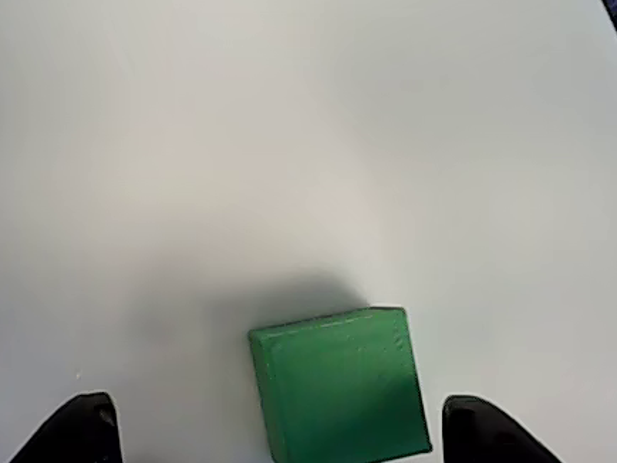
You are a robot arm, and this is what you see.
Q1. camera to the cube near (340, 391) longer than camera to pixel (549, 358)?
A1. no

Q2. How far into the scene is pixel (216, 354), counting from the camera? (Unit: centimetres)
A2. Roughly 12.2 centimetres.

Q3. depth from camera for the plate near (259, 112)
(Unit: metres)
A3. Depth: 0.127 metres.

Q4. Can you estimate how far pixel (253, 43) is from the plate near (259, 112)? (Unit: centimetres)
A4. Around 1.2 centimetres.

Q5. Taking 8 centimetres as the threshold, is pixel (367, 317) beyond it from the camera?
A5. yes

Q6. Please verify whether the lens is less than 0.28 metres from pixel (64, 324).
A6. yes

